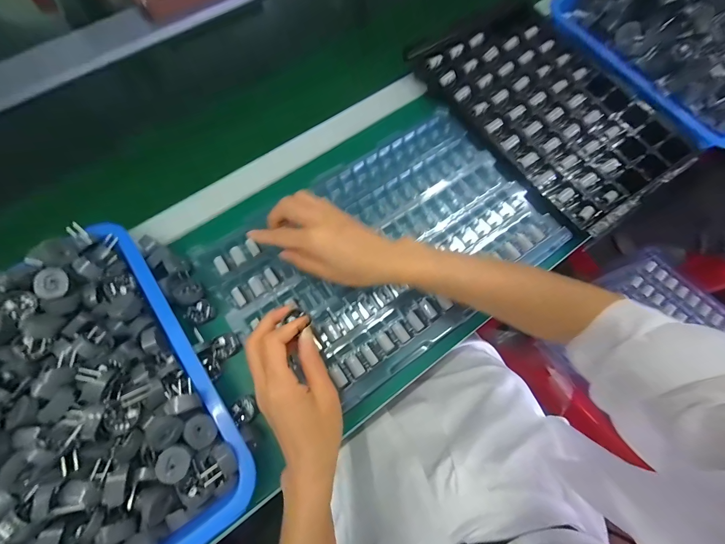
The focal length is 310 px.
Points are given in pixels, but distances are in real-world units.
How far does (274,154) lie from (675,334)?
0.47 m

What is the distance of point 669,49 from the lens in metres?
0.40

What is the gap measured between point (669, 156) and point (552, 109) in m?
0.17

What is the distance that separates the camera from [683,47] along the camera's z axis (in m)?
0.39

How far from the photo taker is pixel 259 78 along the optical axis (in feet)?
3.63

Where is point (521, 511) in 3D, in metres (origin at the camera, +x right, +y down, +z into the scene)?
(0.161, 0.242, 0.309)

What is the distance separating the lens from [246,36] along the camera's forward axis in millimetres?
1034

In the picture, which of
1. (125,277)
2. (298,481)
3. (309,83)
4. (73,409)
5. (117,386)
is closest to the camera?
(298,481)

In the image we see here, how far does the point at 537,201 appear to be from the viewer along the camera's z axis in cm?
36.9

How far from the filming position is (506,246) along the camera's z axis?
1.150ft

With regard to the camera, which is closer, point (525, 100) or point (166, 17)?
point (525, 100)

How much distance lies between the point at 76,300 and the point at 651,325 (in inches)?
20.08

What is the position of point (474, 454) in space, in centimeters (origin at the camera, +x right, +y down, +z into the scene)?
(14.1, 22.9, 38.4)

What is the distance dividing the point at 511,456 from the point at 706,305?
1.423ft

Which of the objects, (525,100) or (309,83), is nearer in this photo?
(525,100)

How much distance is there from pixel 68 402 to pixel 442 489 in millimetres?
381

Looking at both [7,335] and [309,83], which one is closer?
[7,335]

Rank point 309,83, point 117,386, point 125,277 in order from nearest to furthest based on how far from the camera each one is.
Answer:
point 117,386
point 125,277
point 309,83

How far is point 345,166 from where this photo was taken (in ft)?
1.25

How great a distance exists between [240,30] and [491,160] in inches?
42.60

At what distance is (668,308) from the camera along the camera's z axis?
49.7 cm

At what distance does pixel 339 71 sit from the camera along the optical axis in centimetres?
101.7

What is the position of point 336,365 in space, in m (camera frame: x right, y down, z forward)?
(-0.026, 0.094, 0.309)
